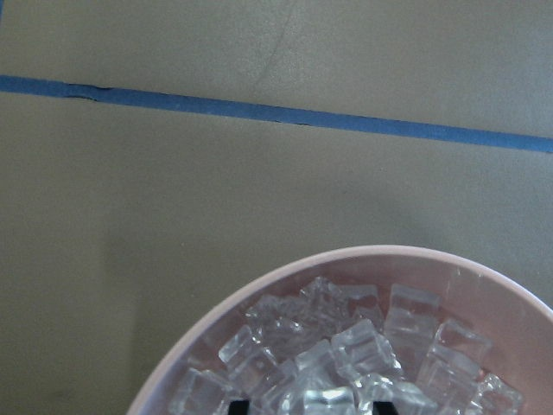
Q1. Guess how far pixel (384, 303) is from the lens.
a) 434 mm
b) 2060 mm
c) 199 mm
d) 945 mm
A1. c)

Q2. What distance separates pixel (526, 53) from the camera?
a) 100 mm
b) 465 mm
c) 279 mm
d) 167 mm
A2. c)

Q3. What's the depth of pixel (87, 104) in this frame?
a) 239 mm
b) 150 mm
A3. a)

